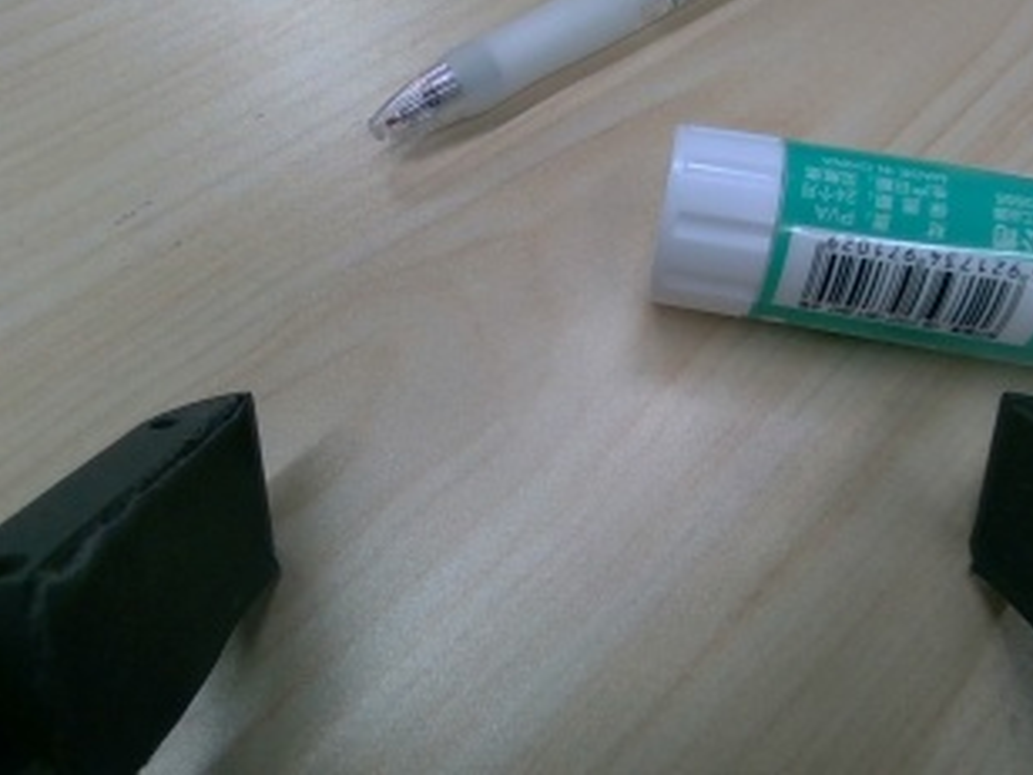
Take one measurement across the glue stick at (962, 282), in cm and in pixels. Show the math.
True size ≈ 2.3 cm
Opposite edges: (951, 351), (981, 172)
Size in pixels = √((981 - 951)² + (351 - 172)²) = 181 px
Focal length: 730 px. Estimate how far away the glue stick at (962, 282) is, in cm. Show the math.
Distance from the camera = focal length × true size / size in pixels = 730 × 2.3 / 181 = 9.3 cm
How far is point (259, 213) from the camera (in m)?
0.120
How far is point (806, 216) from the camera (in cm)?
9.0
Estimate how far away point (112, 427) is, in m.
0.103
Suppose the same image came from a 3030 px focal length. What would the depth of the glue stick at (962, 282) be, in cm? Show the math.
Distance from the camera = focal length × true size / size in pixels = 3030 × 2.3 / 181 = 38.5 cm
